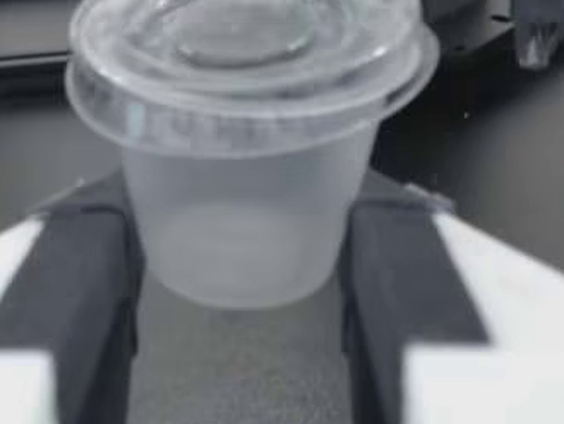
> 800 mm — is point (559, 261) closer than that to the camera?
yes
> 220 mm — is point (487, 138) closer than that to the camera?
no
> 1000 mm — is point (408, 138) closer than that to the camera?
yes
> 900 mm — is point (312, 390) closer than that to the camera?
yes
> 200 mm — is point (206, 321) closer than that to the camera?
no
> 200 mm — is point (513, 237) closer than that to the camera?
no
